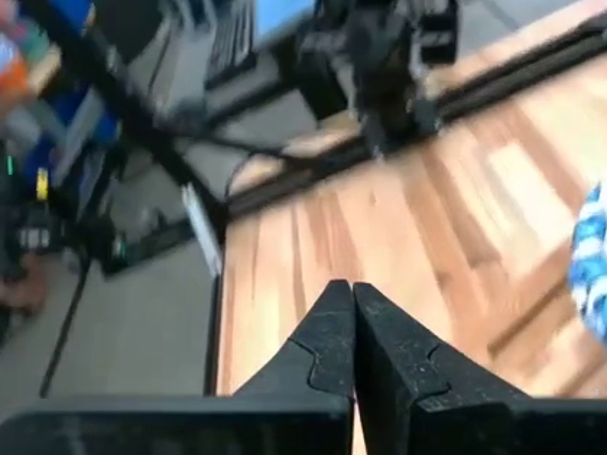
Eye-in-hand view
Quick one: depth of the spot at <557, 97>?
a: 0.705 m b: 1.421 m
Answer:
a: 0.705 m
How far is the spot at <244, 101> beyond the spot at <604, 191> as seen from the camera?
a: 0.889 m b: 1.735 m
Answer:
a: 0.889 m
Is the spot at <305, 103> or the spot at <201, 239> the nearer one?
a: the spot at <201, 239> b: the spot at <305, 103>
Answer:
a: the spot at <201, 239>
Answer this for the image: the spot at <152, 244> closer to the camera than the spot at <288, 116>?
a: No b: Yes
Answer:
b: Yes
